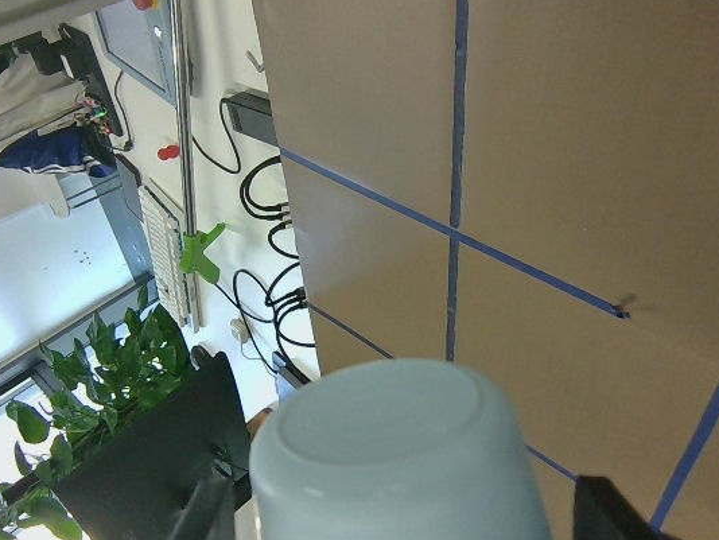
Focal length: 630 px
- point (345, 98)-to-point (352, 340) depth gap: 250mm
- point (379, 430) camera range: 130mm
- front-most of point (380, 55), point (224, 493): Point (224, 493)
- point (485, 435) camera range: 125mm
